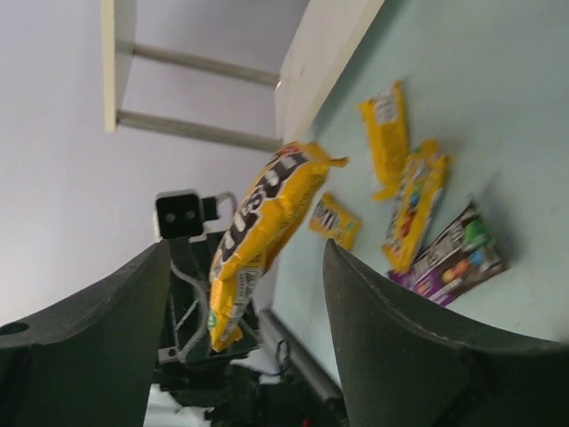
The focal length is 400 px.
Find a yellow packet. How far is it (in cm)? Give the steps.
Position in the image: (383, 111)
Opposite edges: (368, 144), (407, 138)
Size in the image = √((407 - 368)² + (144 - 138)²) = 39 px
Actual size ≈ 4.1 cm
Distance from the camera = focal length · actual size / size in the image = 400 · 4.1 / 39 = 42.1 cm
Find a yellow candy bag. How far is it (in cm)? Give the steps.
Position in the image: (334, 223)
Opposite edges: (327, 238), (343, 208)
Size in the image = √((343 - 327)² + (238 - 208)²) = 34 px
Actual size ≈ 4.7 cm
Distance from the camera = focal length · actual size / size in the image = 400 · 4.7 / 34 = 55.3 cm
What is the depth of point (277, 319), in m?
0.782
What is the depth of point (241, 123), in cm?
83.9
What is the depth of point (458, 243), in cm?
31.8
